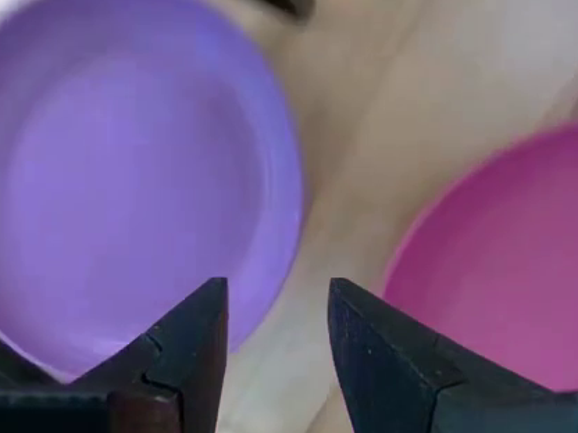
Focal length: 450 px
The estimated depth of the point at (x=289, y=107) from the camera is 0.209 m.
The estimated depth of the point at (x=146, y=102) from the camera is 0.219 m.
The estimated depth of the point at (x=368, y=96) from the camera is 0.204 m.
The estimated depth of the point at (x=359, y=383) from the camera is 0.087 m.
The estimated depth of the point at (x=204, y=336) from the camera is 0.073 m.
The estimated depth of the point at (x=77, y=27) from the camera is 0.212 m.
